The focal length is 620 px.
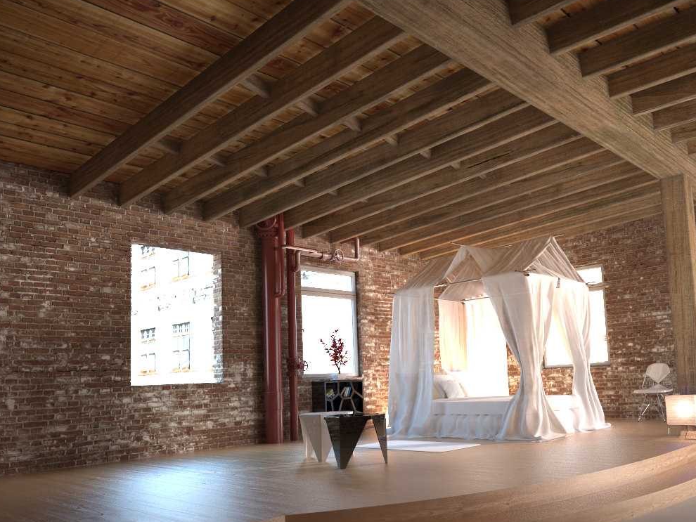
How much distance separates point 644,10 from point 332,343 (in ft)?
22.4

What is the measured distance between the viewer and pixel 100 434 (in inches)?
285

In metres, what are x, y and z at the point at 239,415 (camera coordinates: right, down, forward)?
(-1.50, 2.15, 8.56)

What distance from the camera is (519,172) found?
787 cm

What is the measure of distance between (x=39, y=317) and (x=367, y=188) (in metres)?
4.13

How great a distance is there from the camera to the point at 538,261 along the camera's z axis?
351 inches

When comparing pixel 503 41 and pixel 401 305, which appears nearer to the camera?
pixel 503 41

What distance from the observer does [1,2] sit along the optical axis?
4571mm

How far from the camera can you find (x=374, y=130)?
21.3 ft

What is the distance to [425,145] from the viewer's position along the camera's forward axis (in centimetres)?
674

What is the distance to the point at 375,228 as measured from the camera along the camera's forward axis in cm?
964

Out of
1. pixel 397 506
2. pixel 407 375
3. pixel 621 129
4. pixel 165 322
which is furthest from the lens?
pixel 165 322

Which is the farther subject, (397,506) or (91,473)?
(91,473)

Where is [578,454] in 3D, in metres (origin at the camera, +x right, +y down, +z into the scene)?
(2.29, 1.92, 5.91)

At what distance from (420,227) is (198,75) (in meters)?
4.92

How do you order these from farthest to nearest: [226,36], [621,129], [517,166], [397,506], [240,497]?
[517,166], [621,129], [226,36], [240,497], [397,506]

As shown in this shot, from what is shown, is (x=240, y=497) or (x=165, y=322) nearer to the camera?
(x=240, y=497)

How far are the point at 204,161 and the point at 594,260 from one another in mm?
6893

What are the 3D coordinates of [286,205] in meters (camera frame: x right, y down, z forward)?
(-0.82, -0.73, 8.38)

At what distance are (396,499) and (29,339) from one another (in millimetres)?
4786

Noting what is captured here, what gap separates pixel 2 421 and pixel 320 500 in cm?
415

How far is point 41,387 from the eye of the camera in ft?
22.7

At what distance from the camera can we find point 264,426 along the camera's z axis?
8813 mm
